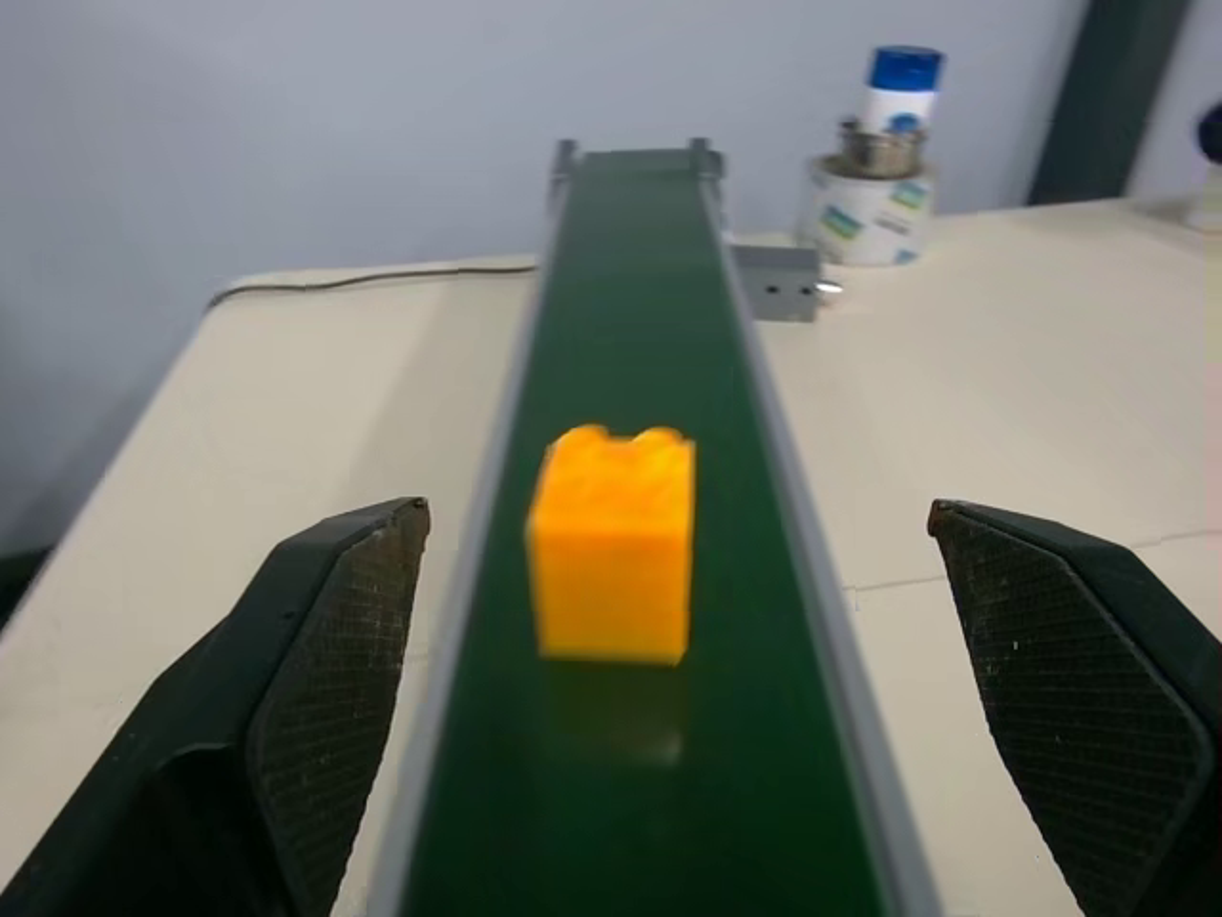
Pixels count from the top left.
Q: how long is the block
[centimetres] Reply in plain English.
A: About 4.9cm.
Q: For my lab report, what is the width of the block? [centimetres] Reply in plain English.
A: It's about 3.2cm across.
